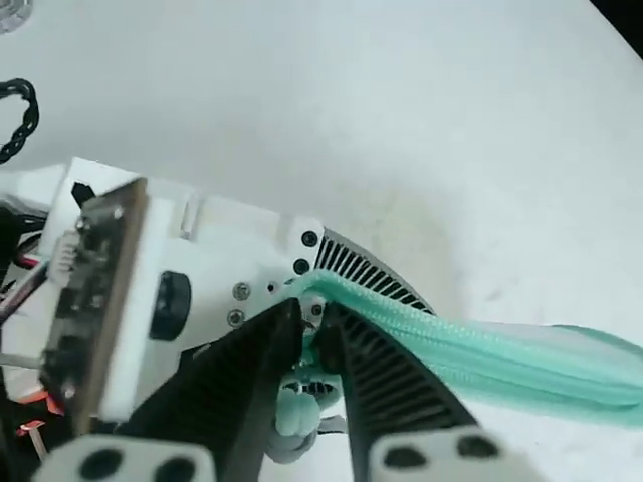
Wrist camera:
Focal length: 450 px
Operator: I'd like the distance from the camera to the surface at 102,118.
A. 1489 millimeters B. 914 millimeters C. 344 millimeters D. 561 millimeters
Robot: C
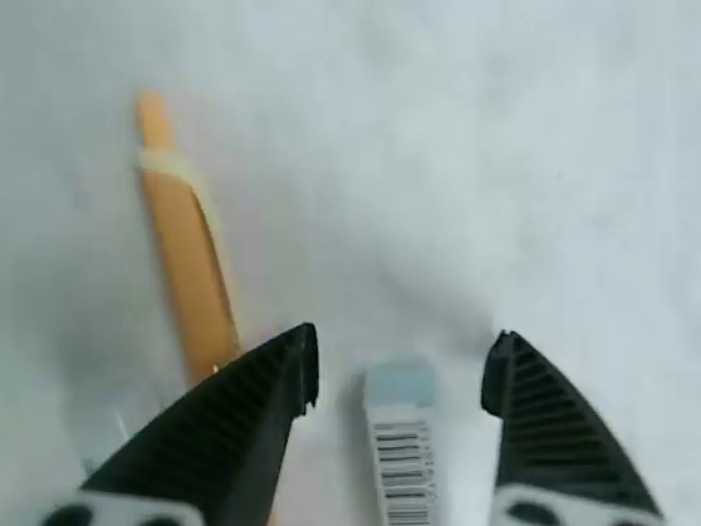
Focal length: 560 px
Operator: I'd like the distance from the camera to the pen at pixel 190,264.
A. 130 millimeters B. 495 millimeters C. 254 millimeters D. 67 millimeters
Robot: A
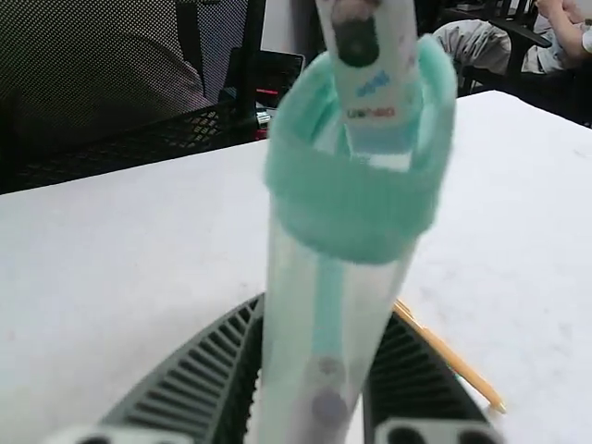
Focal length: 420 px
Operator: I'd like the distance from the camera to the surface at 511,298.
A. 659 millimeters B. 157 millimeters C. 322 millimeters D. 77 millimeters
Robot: C
